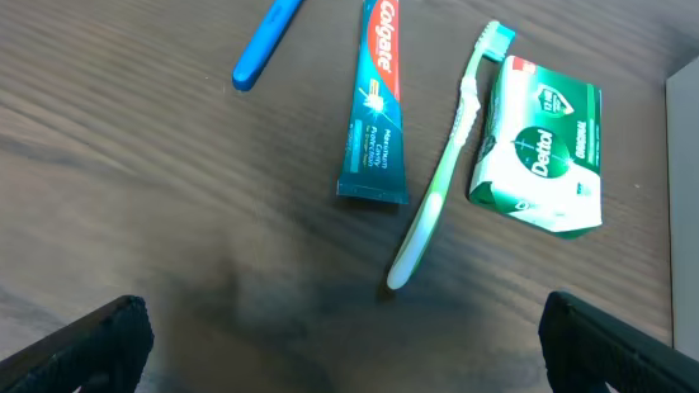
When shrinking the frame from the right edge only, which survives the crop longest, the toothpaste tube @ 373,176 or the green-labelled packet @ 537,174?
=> the toothpaste tube
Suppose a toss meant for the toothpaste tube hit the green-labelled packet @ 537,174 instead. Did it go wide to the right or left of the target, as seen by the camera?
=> right
